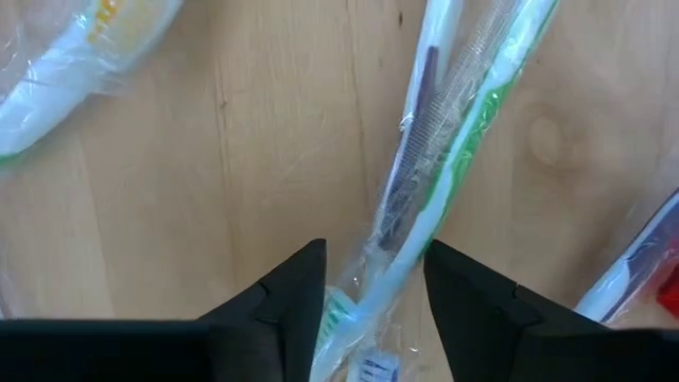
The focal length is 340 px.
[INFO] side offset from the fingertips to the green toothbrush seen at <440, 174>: Right 19 millimeters
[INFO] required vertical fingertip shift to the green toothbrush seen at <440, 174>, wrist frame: Up 27 millimeters
